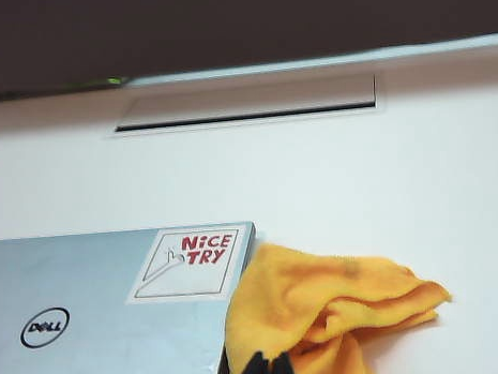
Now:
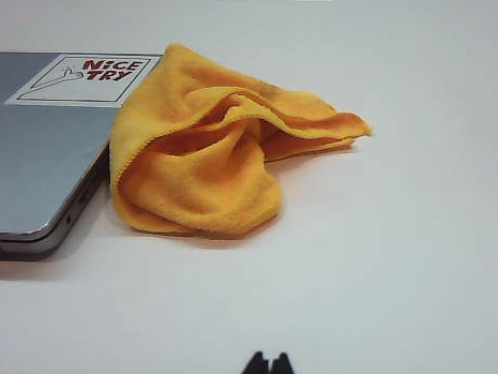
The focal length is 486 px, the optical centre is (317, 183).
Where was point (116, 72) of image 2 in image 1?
[212, 251]
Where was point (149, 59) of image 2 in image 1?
[237, 230]
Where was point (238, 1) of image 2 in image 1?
[296, 126]
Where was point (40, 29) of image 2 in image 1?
[127, 185]
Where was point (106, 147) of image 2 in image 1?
[224, 351]
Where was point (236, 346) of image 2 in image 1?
out of view
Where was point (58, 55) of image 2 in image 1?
[156, 232]
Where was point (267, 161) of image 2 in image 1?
[361, 344]
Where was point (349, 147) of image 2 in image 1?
[434, 320]
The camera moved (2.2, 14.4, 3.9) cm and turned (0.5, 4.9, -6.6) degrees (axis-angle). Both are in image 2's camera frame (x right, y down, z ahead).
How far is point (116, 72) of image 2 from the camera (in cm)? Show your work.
In image 1: (212, 251)
Lens distortion: small
With the camera's turn undone = (212, 251) rotated by (-0.5, -4.9, 6.6) degrees = (160, 242)
Shift in y = 242 - 72 = 170 px
Pixels from centre = 242 - 183 = 59 px
Depth = (focal length * move down - pixels from centre * move ahead) / shift = (486 * 14.4 - 59 * 3.9) / 170 = (6998.4 - 230.1) / 170 = 6768.3 / 170 = 39.8 cm
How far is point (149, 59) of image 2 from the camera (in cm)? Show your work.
In image 1: (237, 230)
Lens distortion: small
With the camera's turn undone = (237, 230) rotated by (-0.5, -4.9, 6.6) degrees = (188, 223)
Shift in y = 223 - 59 = 164 px
Pixels from centre = 223 - 183 = 40 px
Depth = (focal length * move down - pixels from centre * move ahead) / shift = (486 * 14.4 - 40 * 3.9) / 164 = (6998.4 - 156) / 164 = 6842.4 / 164 = 41.7 cm
